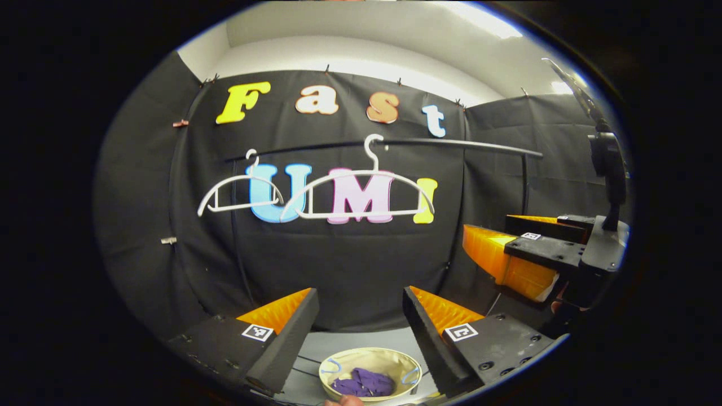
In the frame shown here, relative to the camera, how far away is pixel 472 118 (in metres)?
1.000

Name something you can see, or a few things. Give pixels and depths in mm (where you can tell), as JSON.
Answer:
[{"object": "crumpled purple garment", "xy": [363, 383]}, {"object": "black rail", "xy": [451, 145], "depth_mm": 315}, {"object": "round beige hamper", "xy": [369, 360]}]

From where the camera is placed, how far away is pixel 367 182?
877 millimetres

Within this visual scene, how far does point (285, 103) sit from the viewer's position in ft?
2.464

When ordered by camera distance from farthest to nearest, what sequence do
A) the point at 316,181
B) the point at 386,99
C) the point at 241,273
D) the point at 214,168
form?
the point at 386,99 → the point at 214,168 → the point at 241,273 → the point at 316,181

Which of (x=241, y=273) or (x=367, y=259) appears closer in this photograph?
(x=241, y=273)

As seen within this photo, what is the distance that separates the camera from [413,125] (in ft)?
3.126

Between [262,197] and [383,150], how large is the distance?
0.648 m

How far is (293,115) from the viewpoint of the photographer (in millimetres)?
772

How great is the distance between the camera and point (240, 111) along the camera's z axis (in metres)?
0.671

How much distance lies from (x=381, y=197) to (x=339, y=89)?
749 mm

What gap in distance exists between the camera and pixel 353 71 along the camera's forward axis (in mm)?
884

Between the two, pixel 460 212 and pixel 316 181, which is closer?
pixel 316 181

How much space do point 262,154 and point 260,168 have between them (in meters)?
0.346

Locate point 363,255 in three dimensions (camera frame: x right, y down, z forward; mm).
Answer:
(14, 279, 860)

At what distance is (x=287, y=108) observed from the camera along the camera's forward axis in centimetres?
75.8

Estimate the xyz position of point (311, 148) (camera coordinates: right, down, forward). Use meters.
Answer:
(-0.119, -0.154, 0.400)

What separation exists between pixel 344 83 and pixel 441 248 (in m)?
1.290
